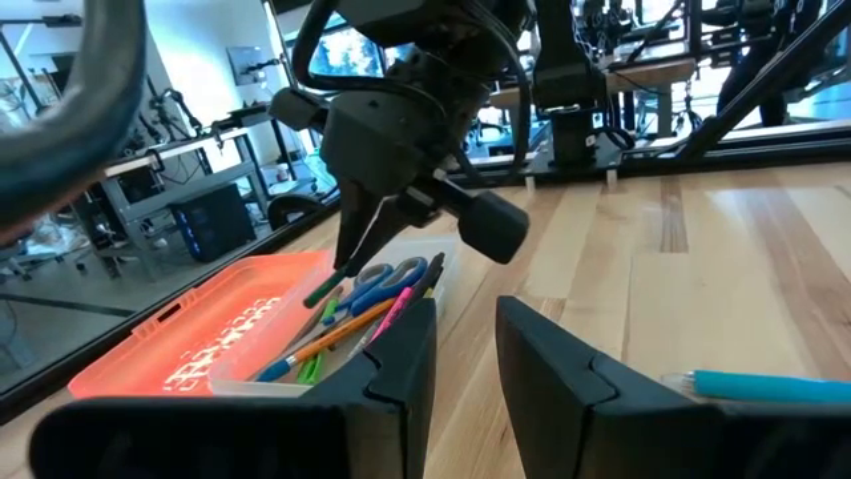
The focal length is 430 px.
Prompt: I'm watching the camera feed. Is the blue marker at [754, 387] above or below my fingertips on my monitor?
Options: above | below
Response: below

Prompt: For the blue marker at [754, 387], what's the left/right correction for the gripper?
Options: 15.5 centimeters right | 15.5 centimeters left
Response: 15.5 centimeters right

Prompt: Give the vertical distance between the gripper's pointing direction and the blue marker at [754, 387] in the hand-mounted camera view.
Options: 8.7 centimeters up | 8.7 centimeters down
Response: 8.7 centimeters down

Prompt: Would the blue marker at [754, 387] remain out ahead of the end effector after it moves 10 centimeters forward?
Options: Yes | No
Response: No

